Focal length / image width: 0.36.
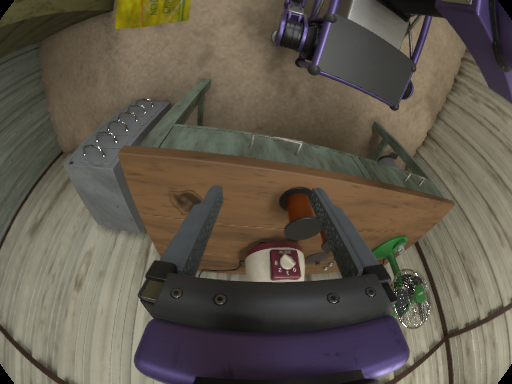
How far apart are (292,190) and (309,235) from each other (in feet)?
0.324

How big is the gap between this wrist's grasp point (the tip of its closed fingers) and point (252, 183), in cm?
19.5

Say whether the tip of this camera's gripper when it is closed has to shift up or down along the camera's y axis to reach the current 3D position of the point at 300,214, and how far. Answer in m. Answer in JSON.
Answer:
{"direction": "down", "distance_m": 0.040}

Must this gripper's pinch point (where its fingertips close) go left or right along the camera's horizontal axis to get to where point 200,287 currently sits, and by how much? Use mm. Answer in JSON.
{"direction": "left", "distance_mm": 29}

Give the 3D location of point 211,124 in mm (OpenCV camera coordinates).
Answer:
(-266, -404, 1041)

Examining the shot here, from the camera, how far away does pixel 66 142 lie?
94.8 centimetres

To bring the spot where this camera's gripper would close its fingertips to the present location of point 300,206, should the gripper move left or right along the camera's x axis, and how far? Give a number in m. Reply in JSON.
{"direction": "right", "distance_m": 0.076}

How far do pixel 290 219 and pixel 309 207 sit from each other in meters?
0.045

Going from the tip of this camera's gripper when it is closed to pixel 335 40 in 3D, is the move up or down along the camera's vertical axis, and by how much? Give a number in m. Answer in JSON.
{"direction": "up", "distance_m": 0.366}

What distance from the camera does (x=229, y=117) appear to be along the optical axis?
101.6 centimetres

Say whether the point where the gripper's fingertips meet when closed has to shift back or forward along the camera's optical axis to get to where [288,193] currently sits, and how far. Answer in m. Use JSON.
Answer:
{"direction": "forward", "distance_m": 0.211}

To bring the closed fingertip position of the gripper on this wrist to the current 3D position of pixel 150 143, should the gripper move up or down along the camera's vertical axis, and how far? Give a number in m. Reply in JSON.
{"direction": "up", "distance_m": 0.110}

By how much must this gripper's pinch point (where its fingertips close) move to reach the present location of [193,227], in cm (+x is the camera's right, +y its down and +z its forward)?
(-4.7, 1.8, -6.4)

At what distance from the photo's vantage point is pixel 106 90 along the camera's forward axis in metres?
0.768

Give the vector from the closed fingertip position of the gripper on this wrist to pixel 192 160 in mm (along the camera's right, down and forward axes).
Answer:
(-124, -59, 147)

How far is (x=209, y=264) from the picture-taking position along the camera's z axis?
0.651 metres

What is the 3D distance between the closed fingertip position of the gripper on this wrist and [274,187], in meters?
0.206

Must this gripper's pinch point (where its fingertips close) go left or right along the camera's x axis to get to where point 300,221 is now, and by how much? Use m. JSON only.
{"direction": "right", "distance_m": 0.069}

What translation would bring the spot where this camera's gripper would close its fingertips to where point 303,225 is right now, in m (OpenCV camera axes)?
(0.078, 0.059, 0.165)

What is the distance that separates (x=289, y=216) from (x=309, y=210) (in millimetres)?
41
